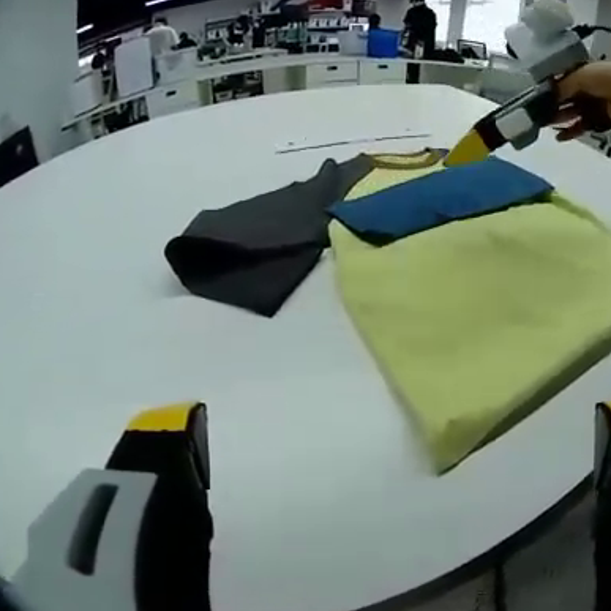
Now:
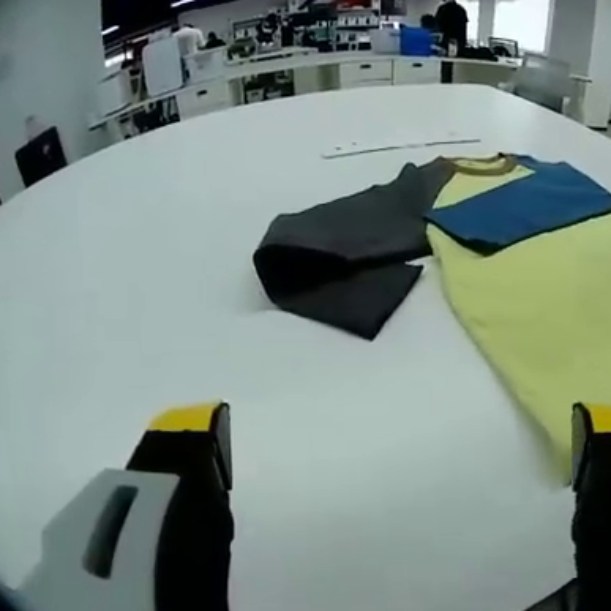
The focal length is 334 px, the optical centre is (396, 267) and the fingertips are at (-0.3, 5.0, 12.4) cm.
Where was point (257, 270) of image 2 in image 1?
[168, 261]
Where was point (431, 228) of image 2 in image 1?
[333, 221]
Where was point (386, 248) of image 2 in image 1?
[286, 240]
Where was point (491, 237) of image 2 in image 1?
[386, 229]
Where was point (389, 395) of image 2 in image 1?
[276, 369]
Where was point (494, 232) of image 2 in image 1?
[391, 224]
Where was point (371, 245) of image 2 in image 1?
[274, 237]
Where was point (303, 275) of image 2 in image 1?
[211, 264]
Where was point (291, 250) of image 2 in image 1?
[198, 242]
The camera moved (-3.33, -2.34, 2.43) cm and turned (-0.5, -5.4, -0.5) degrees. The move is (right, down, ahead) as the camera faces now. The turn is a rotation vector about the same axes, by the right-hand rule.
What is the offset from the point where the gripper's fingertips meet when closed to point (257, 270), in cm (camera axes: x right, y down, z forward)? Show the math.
Match in image 1: (168, 261)
Lens distortion: too large to triangulate
Depth ~ 26.0 cm
Right of the camera ~ -11.6 cm
Down from the camera ~ 0.3 cm
From the fingertips = (right, down, depth) - fingertips = (-11.6, 0.3, 26.0) - (-0.3, 5.0, 12.4) = (-11.3, -4.7, 13.6) cm
Between the fingers? no
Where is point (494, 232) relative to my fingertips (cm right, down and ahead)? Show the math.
Match in image 1: (391, 224)
Lens distortion: too large to triangulate
Depth ~ 33.1 cm
Right of the camera ~ 10.0 cm
Down from the camera ~ -3.5 cm
From the fingertips = (right, down, depth) - fingertips = (10.0, -3.5, 33.1) - (-0.3, 5.0, 12.4) = (10.3, -8.5, 20.7) cm
Between the fingers? no
